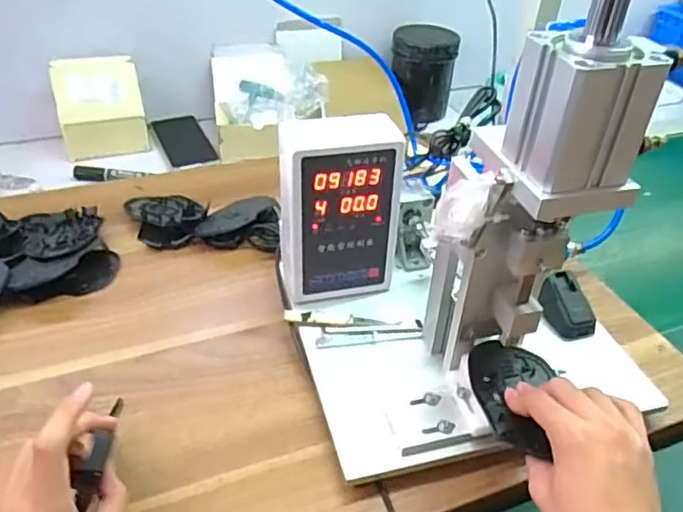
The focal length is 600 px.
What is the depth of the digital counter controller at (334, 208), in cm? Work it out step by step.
Opposite edges: (341, 115), (341, 297)
True span ≈ 17.9 cm
Span in pixels = 297 - 115 = 182 px
Distance from the camera = focal length × true span / span in pixels = 600 × 17.9 / 182 = 59.0 cm
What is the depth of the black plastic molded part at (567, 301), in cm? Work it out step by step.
Opposite edges: (549, 274), (581, 338)
True span ≈ 7.2 cm
Span in pixels = √((581 - 549)² + (338 - 274)²) = 72 px
Distance from the camera = focal length × true span / span in pixels = 600 × 7.2 / 72 = 60.0 cm
